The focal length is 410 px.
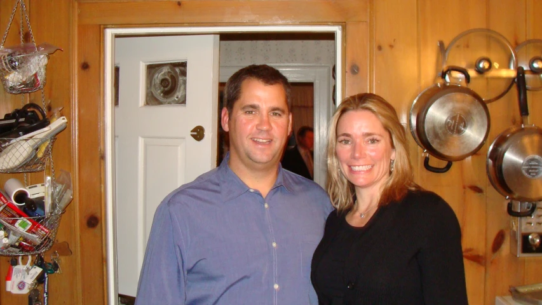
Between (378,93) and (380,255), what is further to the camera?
(378,93)

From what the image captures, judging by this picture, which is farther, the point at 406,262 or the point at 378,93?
the point at 378,93

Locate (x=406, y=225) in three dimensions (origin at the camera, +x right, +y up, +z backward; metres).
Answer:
(0.38, -0.20, -1.14)

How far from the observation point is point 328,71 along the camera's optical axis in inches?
137

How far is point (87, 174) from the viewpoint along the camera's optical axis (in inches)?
61.9

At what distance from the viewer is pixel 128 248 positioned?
218 cm

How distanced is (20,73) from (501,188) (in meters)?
1.76

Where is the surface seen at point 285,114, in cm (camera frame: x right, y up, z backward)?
(5, 13, -135)

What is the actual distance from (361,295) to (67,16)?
1449 mm

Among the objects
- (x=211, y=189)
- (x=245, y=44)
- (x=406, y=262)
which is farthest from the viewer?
(x=245, y=44)

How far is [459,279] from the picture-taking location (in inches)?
42.9

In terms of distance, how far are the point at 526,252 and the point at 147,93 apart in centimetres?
187

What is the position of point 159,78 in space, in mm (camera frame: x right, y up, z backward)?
(-589, 392, -2152)

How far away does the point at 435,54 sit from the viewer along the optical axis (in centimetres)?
151

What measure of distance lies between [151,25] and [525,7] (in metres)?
1.41

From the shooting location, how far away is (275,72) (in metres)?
1.34

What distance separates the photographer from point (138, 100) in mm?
2170

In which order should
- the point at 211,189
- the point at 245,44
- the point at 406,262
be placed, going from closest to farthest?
the point at 406,262, the point at 211,189, the point at 245,44

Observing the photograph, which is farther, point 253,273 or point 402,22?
point 402,22

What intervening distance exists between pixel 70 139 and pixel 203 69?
76 centimetres

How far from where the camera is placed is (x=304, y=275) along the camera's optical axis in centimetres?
129

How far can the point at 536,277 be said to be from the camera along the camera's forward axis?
1.53 meters

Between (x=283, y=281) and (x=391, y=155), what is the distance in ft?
1.70
